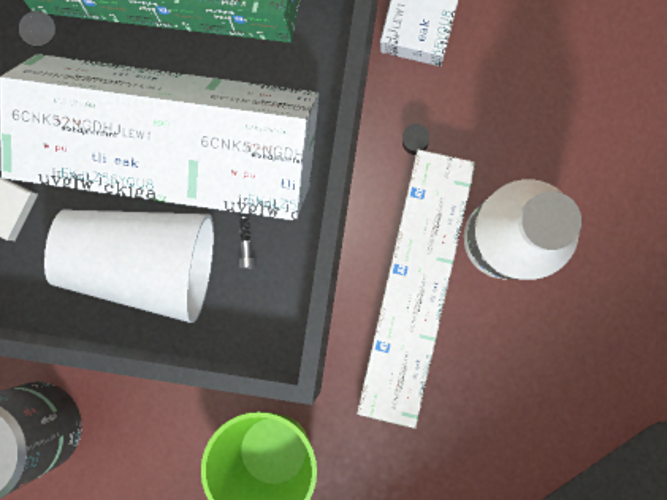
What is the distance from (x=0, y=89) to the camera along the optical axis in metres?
0.687

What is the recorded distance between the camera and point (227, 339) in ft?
2.492

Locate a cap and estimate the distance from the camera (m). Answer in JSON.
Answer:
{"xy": [415, 138], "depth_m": 0.731}

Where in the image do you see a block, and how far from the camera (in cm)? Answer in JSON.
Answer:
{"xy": [5, 208], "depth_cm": 75.4}

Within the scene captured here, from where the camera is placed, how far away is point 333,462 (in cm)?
75.5

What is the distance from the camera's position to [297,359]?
0.756 meters

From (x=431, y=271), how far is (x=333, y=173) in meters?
0.101

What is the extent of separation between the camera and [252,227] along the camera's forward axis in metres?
0.761

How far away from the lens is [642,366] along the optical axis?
743mm

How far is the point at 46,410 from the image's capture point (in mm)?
706

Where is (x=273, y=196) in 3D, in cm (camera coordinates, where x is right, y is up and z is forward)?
(-4.1, 3.6, 69.5)

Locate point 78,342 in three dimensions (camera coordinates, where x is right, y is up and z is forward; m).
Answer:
(-0.185, -0.067, 0.746)

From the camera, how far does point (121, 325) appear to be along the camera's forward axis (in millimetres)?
765
